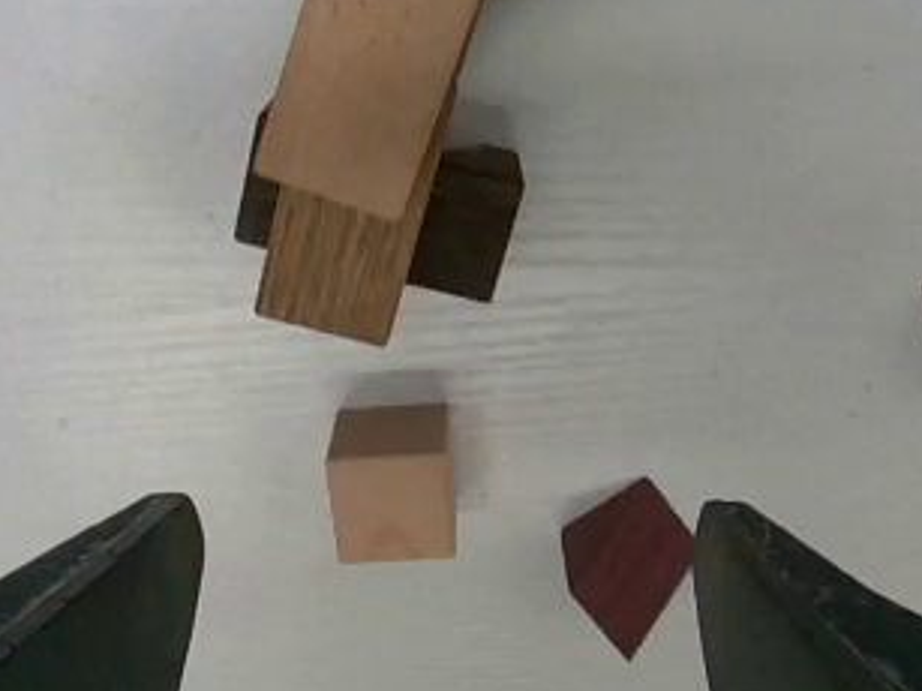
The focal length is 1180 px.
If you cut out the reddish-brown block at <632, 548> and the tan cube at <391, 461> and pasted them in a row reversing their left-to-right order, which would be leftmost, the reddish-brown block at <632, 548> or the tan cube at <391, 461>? the reddish-brown block
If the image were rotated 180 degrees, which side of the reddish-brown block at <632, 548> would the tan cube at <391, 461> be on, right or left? right
